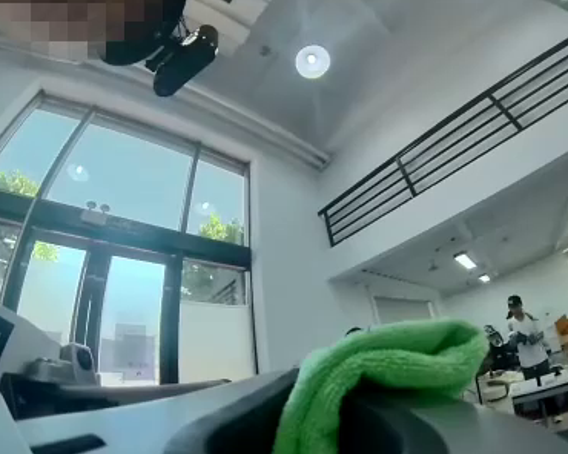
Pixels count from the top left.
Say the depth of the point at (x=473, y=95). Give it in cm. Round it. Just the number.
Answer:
228
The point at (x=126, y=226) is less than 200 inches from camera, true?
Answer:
Yes
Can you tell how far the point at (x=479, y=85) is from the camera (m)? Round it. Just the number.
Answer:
2.22
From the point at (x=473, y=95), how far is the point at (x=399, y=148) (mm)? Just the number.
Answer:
1250
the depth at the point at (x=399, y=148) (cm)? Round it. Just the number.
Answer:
309
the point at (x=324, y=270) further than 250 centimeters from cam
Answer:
Yes
